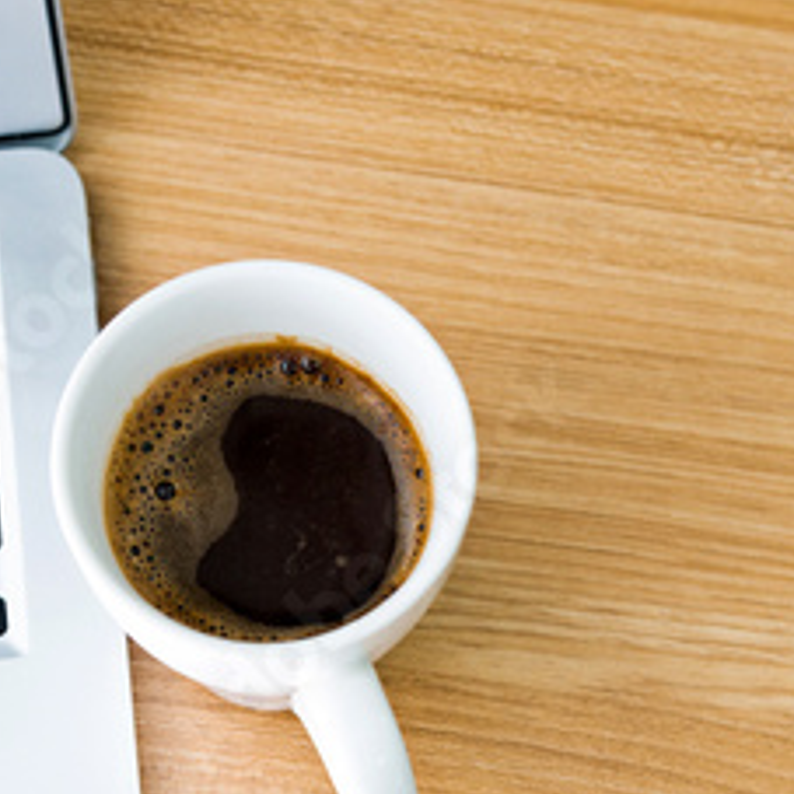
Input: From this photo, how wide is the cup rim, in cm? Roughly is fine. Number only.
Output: 9
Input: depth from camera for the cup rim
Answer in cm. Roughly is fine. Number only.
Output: 53
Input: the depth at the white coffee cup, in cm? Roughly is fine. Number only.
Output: 50
